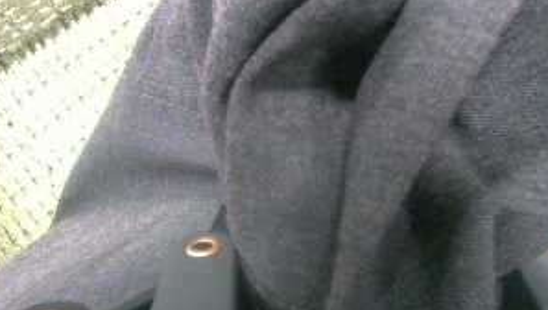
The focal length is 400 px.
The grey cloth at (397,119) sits 6.1cm from the camera.
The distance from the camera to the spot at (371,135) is 6.3cm.
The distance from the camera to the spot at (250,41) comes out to 6.7cm.
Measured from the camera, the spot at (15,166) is 29.0cm away.
